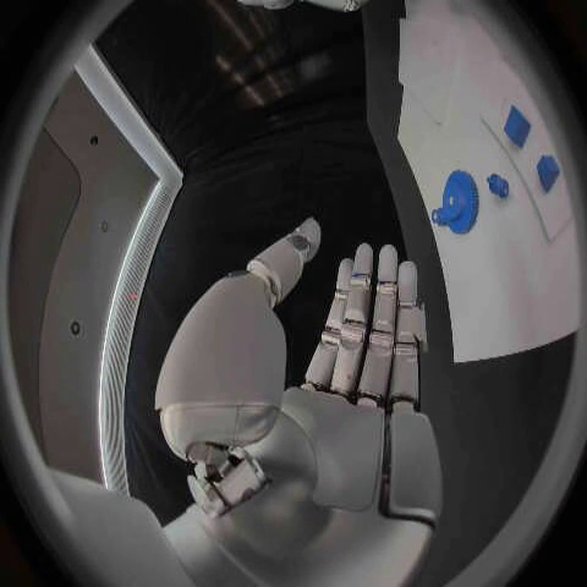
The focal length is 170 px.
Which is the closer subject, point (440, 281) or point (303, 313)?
point (440, 281)

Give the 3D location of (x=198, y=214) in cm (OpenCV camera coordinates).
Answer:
(-77.1, -49.9, 112.5)

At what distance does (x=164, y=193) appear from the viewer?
1.210m

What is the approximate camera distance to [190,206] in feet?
3.956

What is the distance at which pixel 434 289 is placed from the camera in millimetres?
230

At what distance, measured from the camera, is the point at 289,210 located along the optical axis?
85.5 cm

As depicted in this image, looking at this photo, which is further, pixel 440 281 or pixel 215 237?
pixel 215 237

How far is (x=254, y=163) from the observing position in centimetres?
104.9

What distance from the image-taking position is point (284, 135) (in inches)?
40.61

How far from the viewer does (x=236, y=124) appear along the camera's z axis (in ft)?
3.631

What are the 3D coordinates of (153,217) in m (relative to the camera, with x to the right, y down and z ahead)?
(-1.334, -0.572, 1.145)

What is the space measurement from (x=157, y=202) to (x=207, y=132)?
27.65 inches

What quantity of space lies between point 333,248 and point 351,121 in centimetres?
82.7

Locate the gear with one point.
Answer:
(456, 199)

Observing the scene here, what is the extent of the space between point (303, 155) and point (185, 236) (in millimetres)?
1012

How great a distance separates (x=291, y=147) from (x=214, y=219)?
0.667m

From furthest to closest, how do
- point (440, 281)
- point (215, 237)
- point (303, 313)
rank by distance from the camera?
point (215, 237) > point (303, 313) > point (440, 281)

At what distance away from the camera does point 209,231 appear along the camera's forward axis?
103.1 centimetres
